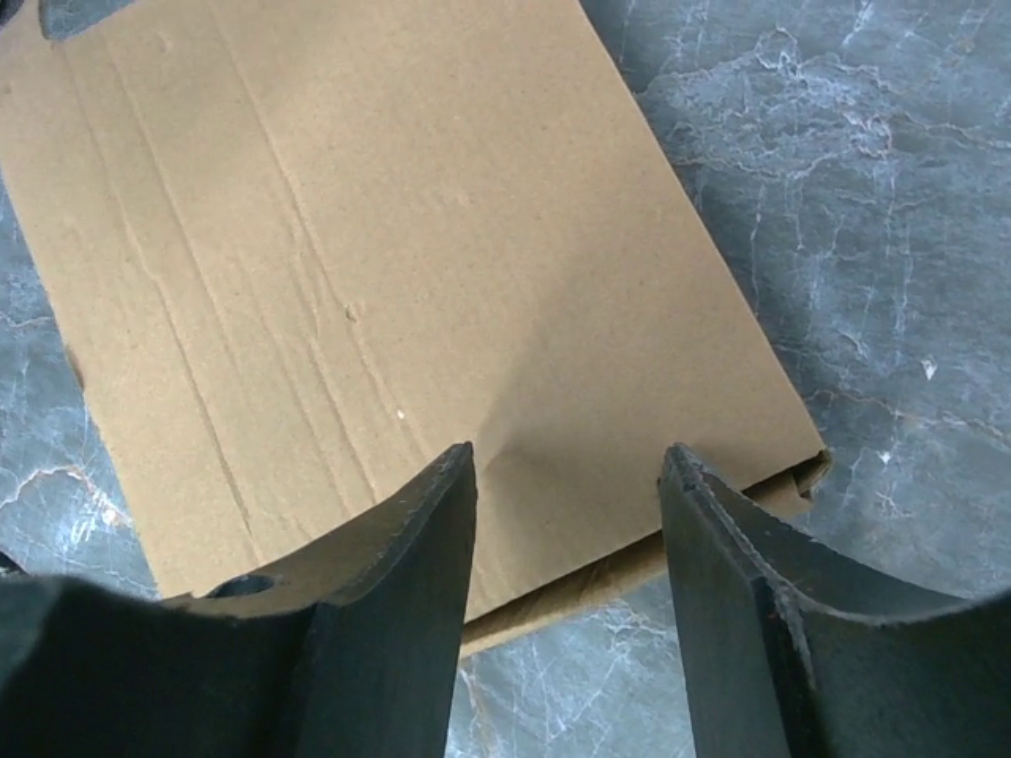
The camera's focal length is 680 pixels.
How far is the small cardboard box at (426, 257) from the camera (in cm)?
17.8
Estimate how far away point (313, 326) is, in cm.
17.0
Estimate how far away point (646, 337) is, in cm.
15.5
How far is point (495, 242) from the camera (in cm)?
16.4
